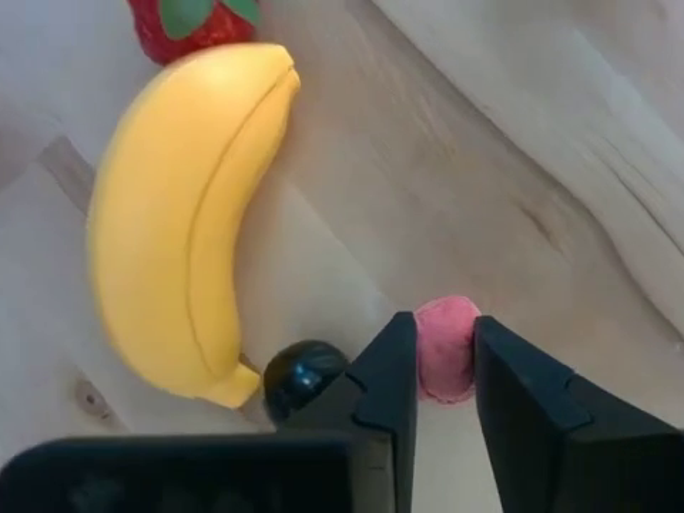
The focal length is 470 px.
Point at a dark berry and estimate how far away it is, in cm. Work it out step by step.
Pixel: (301, 376)
Edge pixels: (265, 398), (334, 347)
Size in pixels = sqrt((334 - 265)^2 + (398 - 347)^2) = 86 px
Actual size ≈ 2.1 cm
Depth = focal length * actual size / size in pixels = 470 * 2.1 / 86 = 11.5 cm
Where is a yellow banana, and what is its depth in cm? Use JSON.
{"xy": [193, 214], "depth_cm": 10.8}
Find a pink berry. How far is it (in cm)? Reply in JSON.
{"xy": [445, 349], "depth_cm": 10.4}
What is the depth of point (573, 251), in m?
0.127
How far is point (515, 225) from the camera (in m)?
0.128
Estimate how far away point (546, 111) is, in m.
0.127
